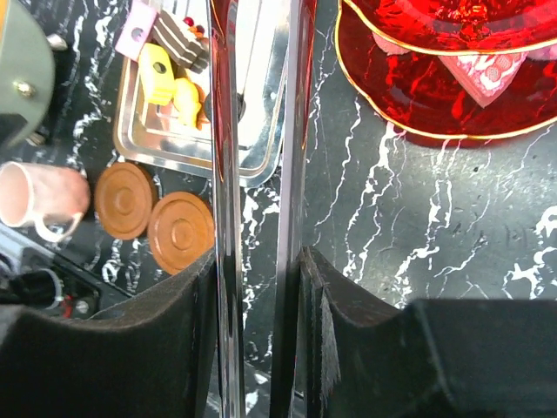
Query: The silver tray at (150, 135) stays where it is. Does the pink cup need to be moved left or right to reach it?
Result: Right
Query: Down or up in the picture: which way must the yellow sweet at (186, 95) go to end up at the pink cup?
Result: Down
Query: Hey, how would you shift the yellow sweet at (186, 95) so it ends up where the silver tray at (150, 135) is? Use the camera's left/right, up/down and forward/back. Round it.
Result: 6 cm left, 4 cm down, 5 cm forward
